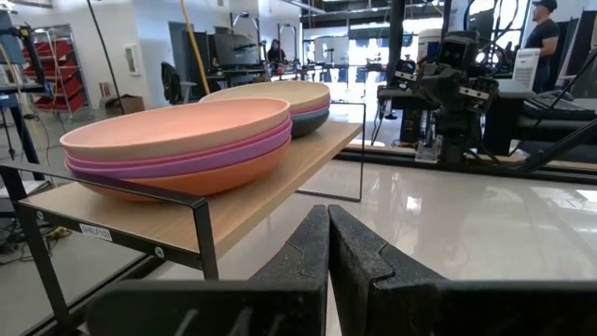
which is nearer, the point at (358, 307) or the point at (478, 190)
point at (358, 307)

Please tell me the depth of the point at (448, 135) as seen from the camera. (in centimeters)
69.9

Please tell me whether the point at (425, 147) or the point at (205, 111) is farther from the camera.
point at (425, 147)

Tell me the distance from the viewpoint to the point at (129, 222). (in centimeters)
21.4

How far is the point at (512, 190) from me, looking through this camera (centimeters)?
59.8

how far between the point at (358, 307) and the point at (205, 111)
(in centimeters)
35.4

